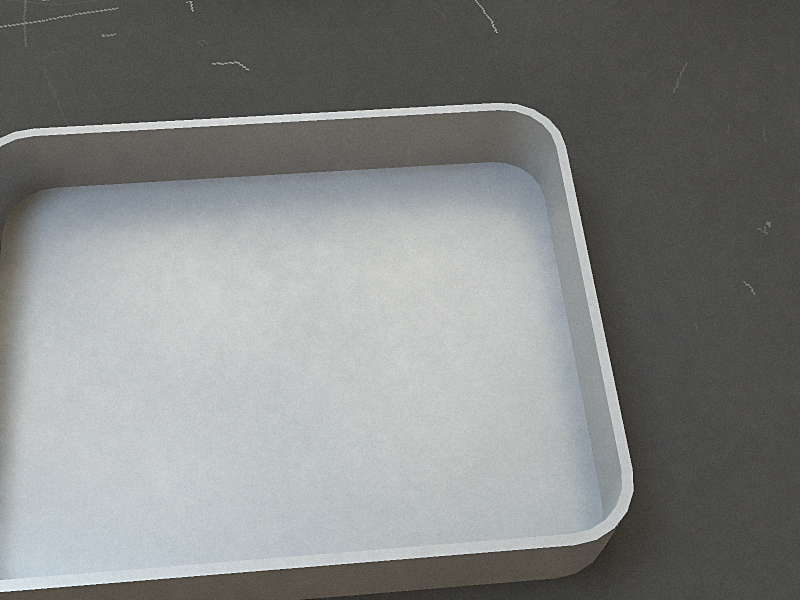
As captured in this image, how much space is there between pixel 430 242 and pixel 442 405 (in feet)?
0.138

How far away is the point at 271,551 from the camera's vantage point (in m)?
0.215

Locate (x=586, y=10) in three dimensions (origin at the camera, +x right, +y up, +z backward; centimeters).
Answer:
(5.2, 8.0, -29.5)

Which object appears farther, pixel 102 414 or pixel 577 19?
pixel 577 19

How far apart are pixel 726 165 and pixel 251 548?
0.151 metres

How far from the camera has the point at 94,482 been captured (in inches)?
8.72

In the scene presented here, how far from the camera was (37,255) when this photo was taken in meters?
0.248

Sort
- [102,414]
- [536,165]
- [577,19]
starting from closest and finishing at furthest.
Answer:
[102,414] → [536,165] → [577,19]

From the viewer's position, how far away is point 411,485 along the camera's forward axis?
22.2cm

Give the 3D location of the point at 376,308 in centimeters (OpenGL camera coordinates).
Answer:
(-0.5, -0.2, -24.3)

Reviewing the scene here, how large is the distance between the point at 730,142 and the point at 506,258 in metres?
0.071

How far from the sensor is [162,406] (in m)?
0.230

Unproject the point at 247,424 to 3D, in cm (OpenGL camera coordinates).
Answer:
(-3.3, -2.7, -22.9)

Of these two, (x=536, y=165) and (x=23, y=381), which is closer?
(x=23, y=381)

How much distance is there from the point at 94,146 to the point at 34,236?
2.6 cm

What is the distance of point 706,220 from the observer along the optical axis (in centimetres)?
26.1

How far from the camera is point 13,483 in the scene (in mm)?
221

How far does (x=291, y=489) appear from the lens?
22.2cm

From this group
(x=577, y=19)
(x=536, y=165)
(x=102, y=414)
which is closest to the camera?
(x=102, y=414)

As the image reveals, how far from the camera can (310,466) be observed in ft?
0.735

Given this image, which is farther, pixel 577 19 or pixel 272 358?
pixel 577 19

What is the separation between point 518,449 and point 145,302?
0.296ft

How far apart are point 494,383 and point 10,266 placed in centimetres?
11.5
